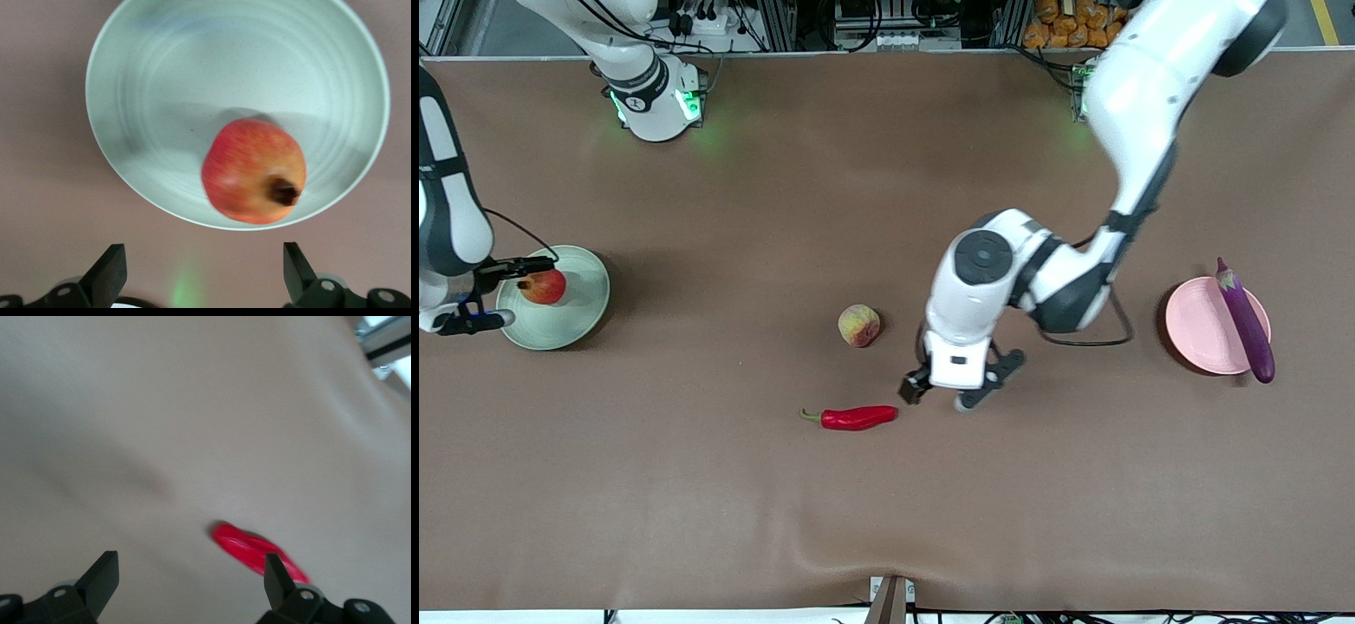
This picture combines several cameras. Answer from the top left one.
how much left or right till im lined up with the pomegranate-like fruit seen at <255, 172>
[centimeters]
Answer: Right by 3.2 centimeters.
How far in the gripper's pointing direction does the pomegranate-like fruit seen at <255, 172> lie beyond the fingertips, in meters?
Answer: Approximately 0.016 meters.
